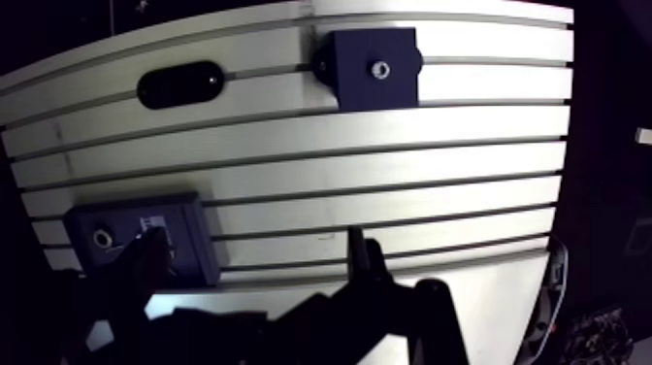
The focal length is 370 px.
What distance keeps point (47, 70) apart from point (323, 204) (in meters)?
0.404

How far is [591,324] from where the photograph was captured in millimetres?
1829

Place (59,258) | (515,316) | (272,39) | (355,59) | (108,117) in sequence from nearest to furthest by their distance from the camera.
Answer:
1. (355,59)
2. (272,39)
3. (108,117)
4. (59,258)
5. (515,316)

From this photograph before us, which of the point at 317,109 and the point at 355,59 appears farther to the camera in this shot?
the point at 317,109

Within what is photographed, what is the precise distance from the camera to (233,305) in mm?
504

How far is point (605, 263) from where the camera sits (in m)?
1.730

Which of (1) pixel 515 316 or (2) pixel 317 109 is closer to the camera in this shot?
(2) pixel 317 109

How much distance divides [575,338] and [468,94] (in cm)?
226.9

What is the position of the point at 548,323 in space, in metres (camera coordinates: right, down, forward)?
(0.390, 0.225, 0.525)

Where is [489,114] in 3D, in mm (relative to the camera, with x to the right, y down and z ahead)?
(201, -95, 408)

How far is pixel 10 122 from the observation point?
15.34 inches

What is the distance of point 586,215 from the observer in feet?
5.199

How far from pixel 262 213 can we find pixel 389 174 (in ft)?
0.530

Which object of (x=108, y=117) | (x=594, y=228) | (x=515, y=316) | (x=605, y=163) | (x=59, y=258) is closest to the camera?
(x=108, y=117)

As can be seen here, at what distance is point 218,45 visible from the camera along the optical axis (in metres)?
0.369

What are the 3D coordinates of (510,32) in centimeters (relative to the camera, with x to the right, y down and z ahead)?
(22.1, -18.8, 36.6)

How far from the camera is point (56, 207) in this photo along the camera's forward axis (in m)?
0.443

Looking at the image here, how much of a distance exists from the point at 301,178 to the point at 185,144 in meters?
0.143

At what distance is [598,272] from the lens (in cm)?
175.1

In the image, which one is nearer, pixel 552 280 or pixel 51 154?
pixel 51 154

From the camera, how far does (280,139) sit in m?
0.417

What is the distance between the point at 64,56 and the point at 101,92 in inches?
2.95

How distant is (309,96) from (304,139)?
49 millimetres
